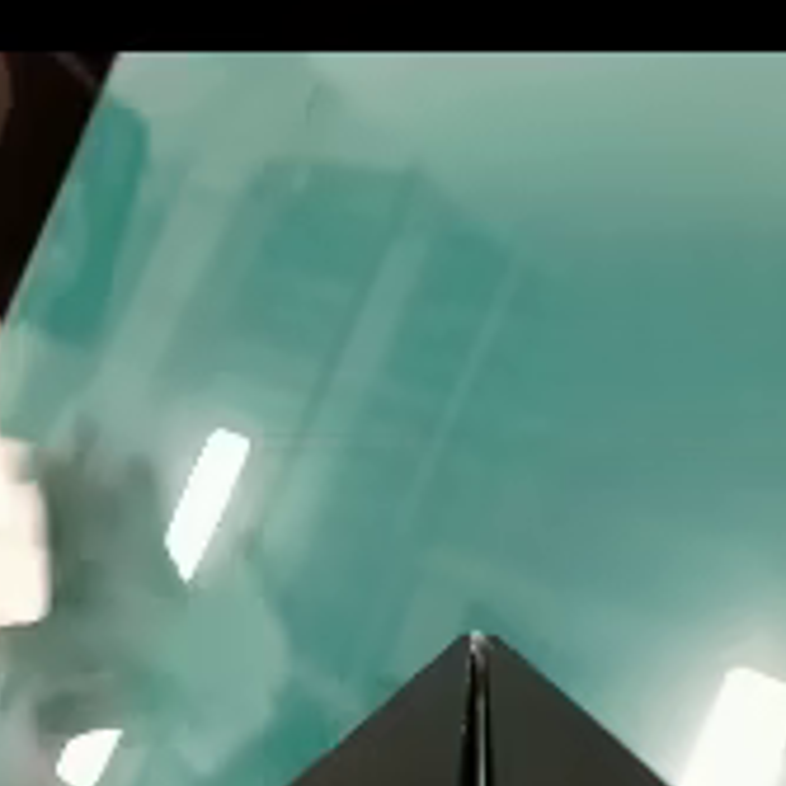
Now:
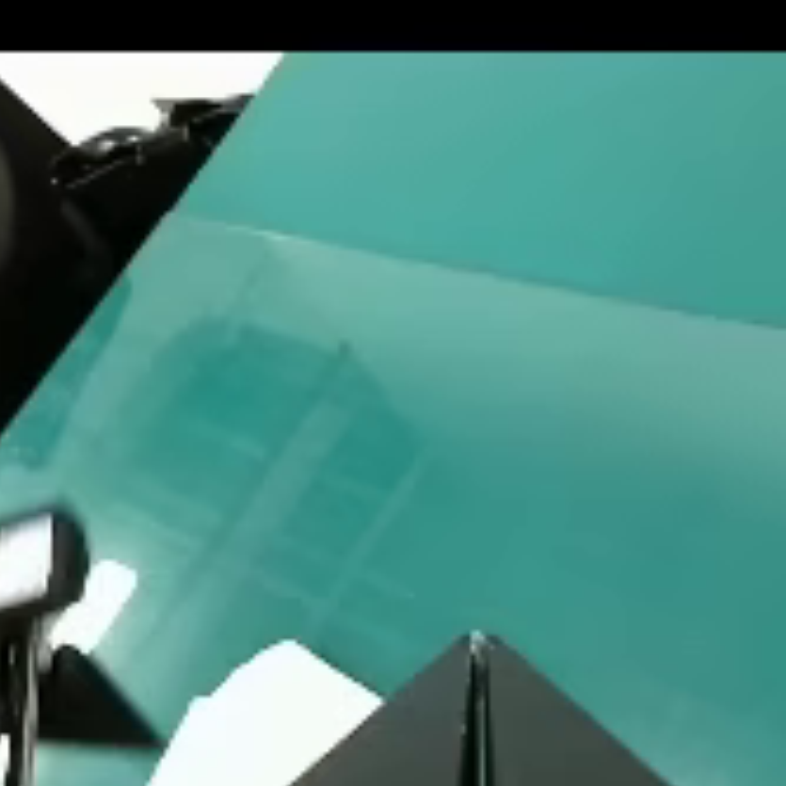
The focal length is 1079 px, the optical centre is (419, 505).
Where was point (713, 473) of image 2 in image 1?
[736, 231]
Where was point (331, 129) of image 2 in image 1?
out of view
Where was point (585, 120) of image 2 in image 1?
out of view
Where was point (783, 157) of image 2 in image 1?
out of view
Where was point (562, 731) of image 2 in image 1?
on the gripper
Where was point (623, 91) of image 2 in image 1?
out of view
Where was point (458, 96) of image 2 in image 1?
out of view
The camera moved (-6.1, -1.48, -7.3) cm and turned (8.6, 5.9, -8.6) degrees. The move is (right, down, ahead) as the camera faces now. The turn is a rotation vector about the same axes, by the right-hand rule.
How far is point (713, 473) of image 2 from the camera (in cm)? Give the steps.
Same point in image 1: (736, 231)
Lens distortion: small
Corrected for the turn = (736, 231) rotated by (-8.6, -5.9, 8.6) degrees = (636, 442)
Parallax in x = 636 − 713 = -77 px
Pixels from centre = 636 − 419 = 217 px
Depth = (focal length × move right − pixels from centre × move ahead) / parallax = (1079 × (-6.1) − 217 × (-7.3)) / (-77) = (-6581.9 − (-1584.1)) / (-77) = -4997.8 / (-77) = 64.9 cm
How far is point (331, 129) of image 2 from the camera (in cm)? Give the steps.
Same point in image 1: out of view, so can't triangulate
Depth by eye ≈ 101.0 cm
